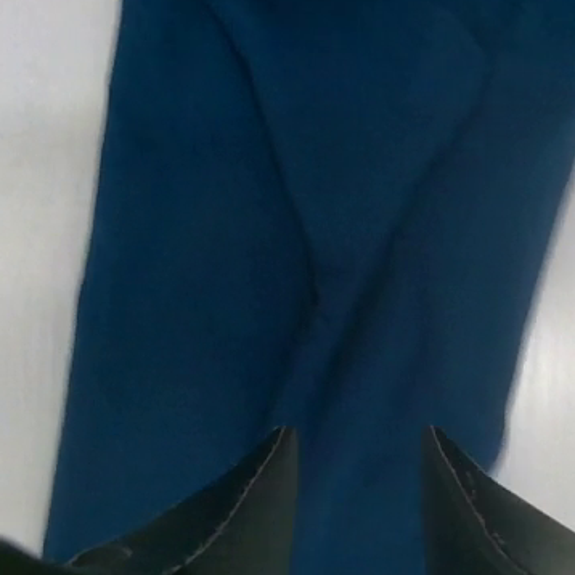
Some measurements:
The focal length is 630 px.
Looking at the image, how far left or right of the fingertips is the blue cloth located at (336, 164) (metres)?
0.008 m left
How much farther forward along the approach axis is the blue cloth than the fingertips (metres)?
0.149 m
